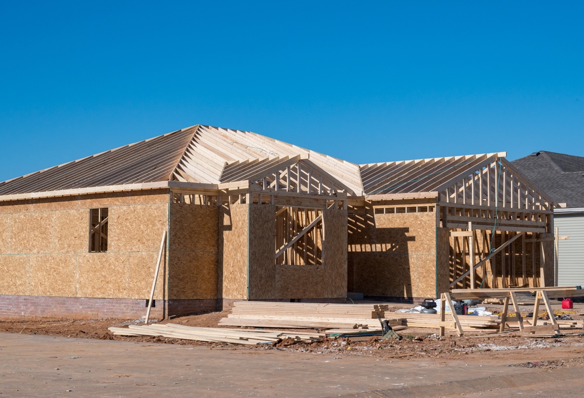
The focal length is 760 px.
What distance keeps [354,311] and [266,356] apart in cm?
377

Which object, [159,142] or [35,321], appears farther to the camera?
[159,142]

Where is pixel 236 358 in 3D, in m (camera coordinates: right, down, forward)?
(-0.88, 2.50, 11.90)

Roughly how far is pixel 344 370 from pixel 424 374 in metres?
1.17

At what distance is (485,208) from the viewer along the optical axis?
2334 cm

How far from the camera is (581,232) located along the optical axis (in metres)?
31.2

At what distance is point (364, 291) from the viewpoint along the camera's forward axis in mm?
23062

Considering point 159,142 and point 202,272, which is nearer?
point 202,272

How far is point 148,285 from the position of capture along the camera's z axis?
18688 mm

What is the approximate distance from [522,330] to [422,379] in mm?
5488

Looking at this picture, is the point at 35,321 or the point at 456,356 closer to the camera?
the point at 456,356

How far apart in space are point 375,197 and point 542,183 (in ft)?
50.2

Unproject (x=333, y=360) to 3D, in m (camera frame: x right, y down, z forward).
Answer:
(0.63, 2.47, 11.63)

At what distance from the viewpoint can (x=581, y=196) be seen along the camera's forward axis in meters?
32.1

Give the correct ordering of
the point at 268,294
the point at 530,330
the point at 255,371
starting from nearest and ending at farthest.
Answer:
the point at 255,371 → the point at 530,330 → the point at 268,294

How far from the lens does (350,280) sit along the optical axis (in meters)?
23.6

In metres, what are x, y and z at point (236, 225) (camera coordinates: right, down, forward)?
(-1.39, 0.67, 18.86)

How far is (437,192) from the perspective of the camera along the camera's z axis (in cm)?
2139

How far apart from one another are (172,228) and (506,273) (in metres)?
12.7

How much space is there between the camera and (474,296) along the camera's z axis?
47.4ft

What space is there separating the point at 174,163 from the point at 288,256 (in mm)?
4478

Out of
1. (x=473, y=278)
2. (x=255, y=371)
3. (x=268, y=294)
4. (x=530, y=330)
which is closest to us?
(x=255, y=371)

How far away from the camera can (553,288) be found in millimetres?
14922
